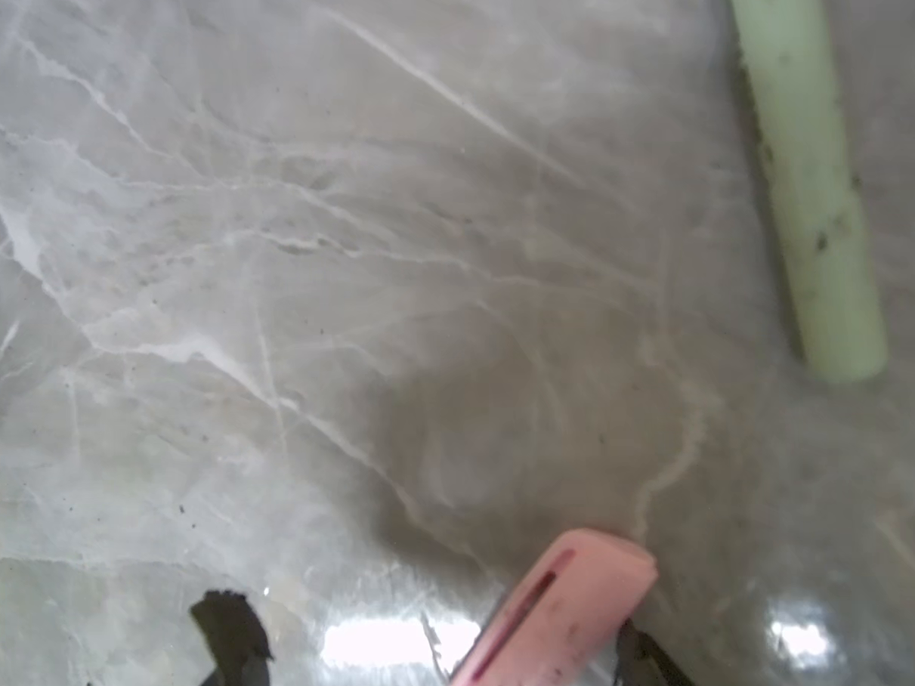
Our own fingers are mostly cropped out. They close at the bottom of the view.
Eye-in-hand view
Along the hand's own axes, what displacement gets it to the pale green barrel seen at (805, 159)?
55 mm to the right, 80 mm up, 18 mm forward
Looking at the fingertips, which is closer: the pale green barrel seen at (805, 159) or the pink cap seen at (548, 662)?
The pink cap
